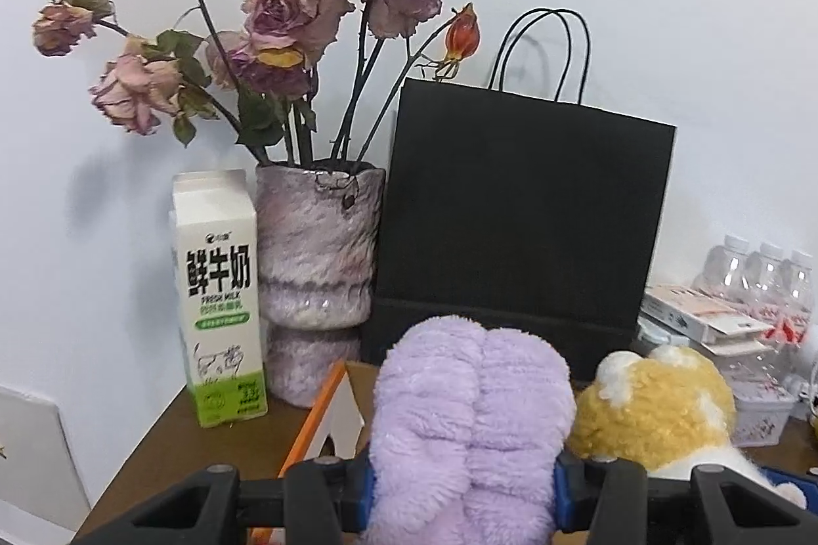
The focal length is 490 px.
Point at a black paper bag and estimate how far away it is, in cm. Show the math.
Pixel: (522, 207)
Opposite edges: (382, 218), (650, 261)
Apparent size = √((650 − 382)² + (261 − 218)²) = 271 px
Real size ≈ 24.4 cm
Depth = focal length × real size ÷ apparent size = 490 × 24.4 ÷ 271 = 44.1 cm
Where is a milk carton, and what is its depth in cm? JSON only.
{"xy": [216, 258], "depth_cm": 36.7}
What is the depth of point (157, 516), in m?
0.07
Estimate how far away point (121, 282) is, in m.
0.52
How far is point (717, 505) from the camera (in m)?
0.08
